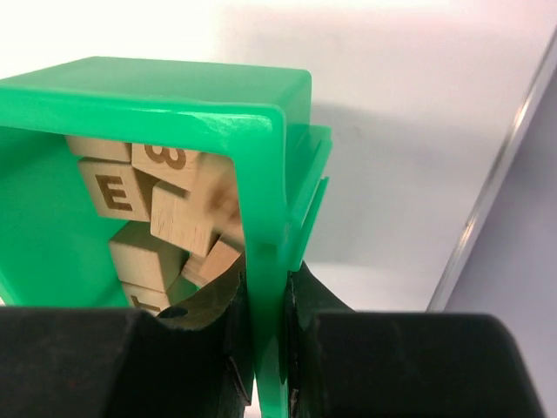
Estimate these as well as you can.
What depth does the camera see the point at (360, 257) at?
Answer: It's 29.5 cm away.
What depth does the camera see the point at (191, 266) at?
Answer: It's 18.6 cm away.
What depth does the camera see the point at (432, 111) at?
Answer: It's 25.3 cm away.
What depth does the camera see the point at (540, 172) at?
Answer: It's 27.1 cm away.
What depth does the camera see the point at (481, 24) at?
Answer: It's 23.3 cm away.
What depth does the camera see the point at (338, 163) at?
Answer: It's 26.4 cm away.
